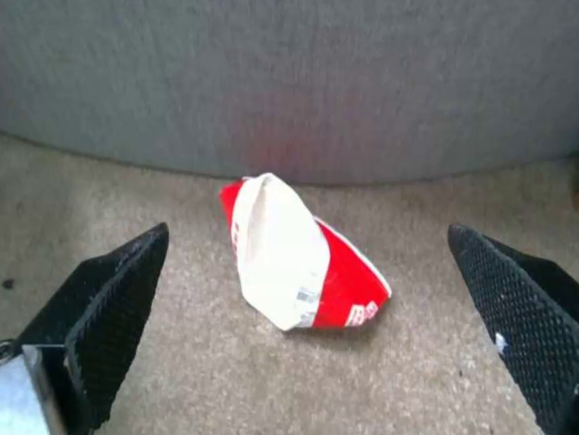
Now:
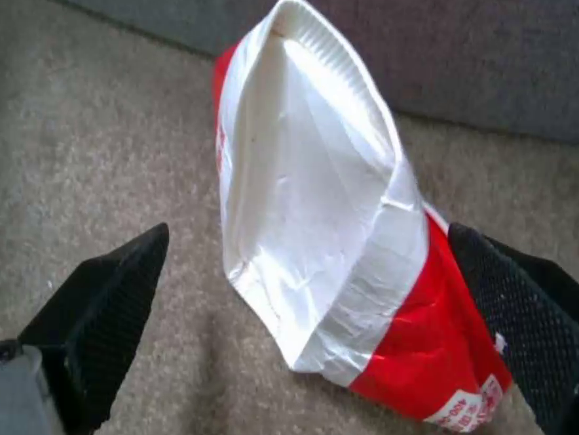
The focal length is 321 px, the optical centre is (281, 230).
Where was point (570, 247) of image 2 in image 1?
[409, 235]
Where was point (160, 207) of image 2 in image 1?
[195, 271]
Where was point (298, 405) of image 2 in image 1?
[290, 349]
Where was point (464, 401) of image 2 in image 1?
[356, 310]
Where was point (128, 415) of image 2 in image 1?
[202, 382]
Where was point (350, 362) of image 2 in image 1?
[311, 310]
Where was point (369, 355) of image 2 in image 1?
[317, 302]
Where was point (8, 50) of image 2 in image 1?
[69, 198]
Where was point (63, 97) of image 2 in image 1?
[116, 220]
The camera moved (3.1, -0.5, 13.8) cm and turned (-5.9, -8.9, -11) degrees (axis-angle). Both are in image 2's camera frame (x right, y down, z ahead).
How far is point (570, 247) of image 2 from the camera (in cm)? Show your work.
Same point in image 1: (409, 235)
Lens distortion: small
With the camera's turn undone = (409, 235) rotated by (5.9, 8.9, 11) degrees = (470, 232)
Disparity in x = 470 − 570 = -100 px
Pixels from centre = 470 − 281 = 189 px
Depth = (focal length × move right − pixels from centre × move ahead) ÷ disparity = (321 × 3.1 − 189 × 13.8) ÷ (-100) = (995.1 − 2608.2) ÷ (-100) = -1613.1 ÷ (-100) = 16.1 cm
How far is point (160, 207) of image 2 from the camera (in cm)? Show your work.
Same point in image 1: (195, 271)
Lens distortion: small, but non-square pixels can throw off triangulation
Depth by eye ≈ 17.6 cm
